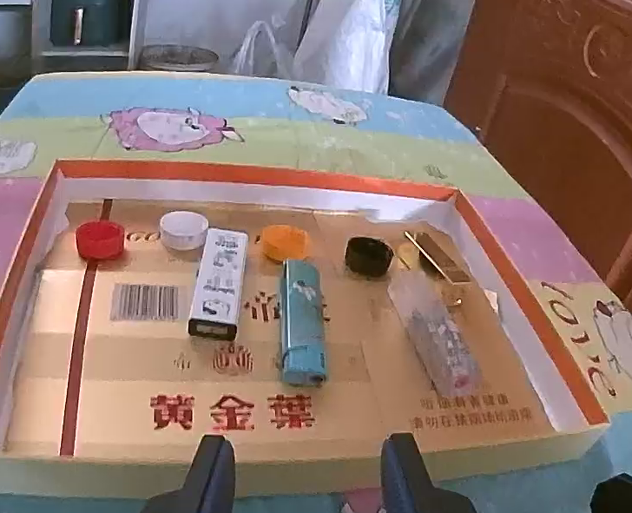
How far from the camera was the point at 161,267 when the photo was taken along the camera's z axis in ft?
0.993

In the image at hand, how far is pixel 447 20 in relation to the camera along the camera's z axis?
1.525 meters

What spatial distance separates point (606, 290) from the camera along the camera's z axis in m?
0.411

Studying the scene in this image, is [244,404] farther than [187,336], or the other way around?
[187,336]

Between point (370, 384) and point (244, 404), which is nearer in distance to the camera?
point (244, 404)

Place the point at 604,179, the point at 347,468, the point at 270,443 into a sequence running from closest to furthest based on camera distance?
the point at 347,468 < the point at 270,443 < the point at 604,179

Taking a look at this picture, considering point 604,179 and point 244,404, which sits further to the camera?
point 604,179

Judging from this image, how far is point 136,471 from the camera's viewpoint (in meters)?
0.175

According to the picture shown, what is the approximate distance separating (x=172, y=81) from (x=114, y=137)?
0.176m

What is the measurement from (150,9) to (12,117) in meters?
1.598

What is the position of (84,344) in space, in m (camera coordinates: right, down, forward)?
(-0.115, 0.042, 0.245)

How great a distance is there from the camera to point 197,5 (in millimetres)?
1860

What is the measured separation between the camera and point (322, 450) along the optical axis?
230mm

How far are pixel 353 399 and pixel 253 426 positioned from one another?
5.4 centimetres

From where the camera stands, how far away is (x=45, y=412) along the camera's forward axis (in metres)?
0.211

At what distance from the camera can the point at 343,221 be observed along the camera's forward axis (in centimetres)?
39.0

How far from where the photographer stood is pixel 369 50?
4.620 feet

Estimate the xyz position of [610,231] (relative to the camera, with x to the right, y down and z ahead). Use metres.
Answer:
(0.434, -0.046, 0.703)

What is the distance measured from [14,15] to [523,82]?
5.425 ft

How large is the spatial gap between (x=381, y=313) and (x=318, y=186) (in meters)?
0.117

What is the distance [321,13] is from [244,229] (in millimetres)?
1412

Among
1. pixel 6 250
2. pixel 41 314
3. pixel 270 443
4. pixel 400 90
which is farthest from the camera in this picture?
pixel 400 90

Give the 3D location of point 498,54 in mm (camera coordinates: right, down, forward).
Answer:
(358, -406, 961)
